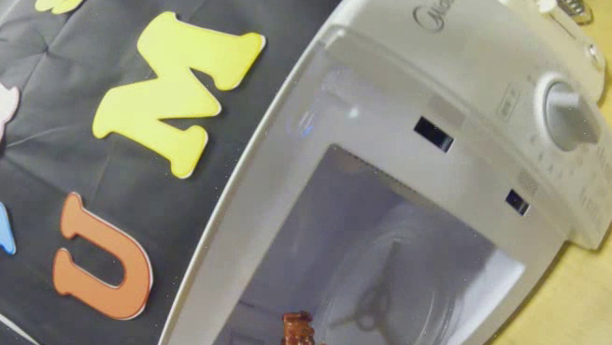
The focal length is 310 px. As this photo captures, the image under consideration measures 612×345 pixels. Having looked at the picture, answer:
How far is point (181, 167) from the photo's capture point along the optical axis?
0.58m

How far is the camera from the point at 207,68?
56.9 centimetres

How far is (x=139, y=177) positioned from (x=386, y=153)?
0.58 metres

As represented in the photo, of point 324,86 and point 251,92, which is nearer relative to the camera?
point 324,86

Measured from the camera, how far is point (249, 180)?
5.12 inches

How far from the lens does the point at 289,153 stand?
0.430 ft

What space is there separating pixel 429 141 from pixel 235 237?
0.11 m

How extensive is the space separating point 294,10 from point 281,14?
29mm

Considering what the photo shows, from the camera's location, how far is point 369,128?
0.452 feet

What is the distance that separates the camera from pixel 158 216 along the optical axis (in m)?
0.57

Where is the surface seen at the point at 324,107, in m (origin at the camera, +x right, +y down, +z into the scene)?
(0.008, -0.033, 0.132)

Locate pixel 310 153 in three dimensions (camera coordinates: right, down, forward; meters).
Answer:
(0.002, -0.009, 0.132)

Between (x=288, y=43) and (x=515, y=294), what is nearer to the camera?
(x=515, y=294)

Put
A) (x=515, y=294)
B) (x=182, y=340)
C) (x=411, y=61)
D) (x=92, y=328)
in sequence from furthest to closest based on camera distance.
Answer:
1. (x=92, y=328)
2. (x=515, y=294)
3. (x=182, y=340)
4. (x=411, y=61)

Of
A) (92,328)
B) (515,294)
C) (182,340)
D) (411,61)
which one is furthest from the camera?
(92,328)

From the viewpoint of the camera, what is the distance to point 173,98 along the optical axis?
572mm

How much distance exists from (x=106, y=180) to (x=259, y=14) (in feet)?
1.73

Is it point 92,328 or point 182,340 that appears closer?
point 182,340

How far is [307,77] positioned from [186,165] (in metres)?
0.52

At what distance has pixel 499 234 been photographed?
0.549ft

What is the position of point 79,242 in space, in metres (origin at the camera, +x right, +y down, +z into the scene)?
(-0.540, 0.159, 0.547)

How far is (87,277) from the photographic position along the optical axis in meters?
0.55

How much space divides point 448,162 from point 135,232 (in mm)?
630
